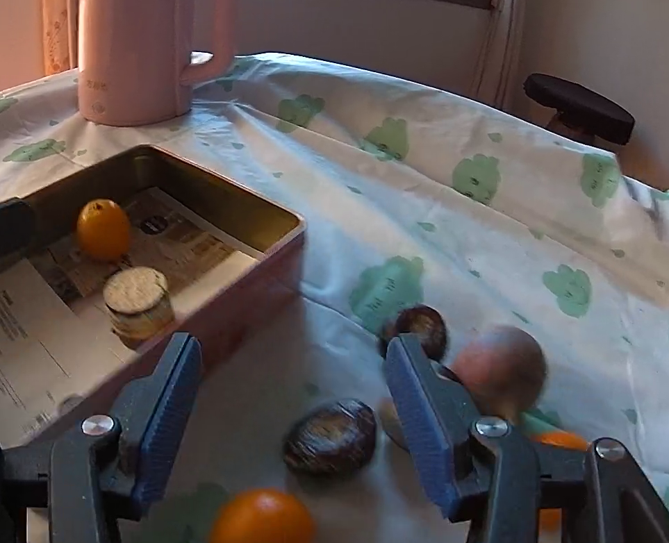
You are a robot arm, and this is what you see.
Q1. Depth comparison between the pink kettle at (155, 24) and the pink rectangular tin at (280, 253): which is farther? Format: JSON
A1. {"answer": "pink kettle"}

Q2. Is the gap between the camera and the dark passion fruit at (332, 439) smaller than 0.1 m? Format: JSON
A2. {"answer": false}

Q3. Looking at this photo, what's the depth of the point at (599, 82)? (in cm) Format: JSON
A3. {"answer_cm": 186.1}

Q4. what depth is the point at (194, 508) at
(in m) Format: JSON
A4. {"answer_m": 0.148}

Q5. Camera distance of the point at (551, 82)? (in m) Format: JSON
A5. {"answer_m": 1.782}

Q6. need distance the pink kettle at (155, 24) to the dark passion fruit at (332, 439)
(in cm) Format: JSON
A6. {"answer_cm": 39.9}

